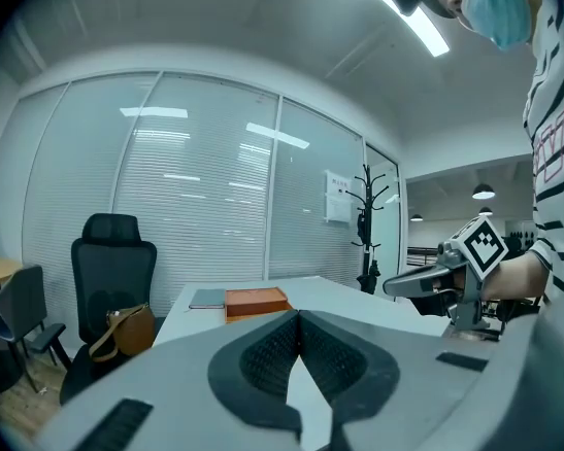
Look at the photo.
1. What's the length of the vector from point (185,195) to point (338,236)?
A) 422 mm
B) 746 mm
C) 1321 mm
C
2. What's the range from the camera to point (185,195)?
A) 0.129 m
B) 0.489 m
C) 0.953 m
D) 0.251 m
C
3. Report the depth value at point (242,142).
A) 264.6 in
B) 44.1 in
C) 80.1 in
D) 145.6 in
B
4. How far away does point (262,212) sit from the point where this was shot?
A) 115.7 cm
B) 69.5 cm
A
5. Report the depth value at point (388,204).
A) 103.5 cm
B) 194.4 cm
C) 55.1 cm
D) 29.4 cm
B
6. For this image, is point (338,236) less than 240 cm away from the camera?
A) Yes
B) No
A
